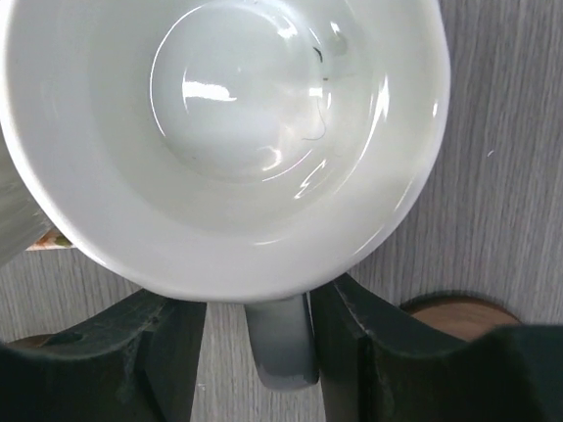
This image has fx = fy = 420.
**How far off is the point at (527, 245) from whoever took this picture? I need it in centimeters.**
19.0 centimeters

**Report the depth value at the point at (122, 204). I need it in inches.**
3.8 inches

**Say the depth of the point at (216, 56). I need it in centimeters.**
13.1 centimeters

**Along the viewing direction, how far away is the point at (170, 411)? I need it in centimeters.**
9.2 centimeters

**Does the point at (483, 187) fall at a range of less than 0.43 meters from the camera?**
yes

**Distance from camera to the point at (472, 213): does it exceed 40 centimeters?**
no

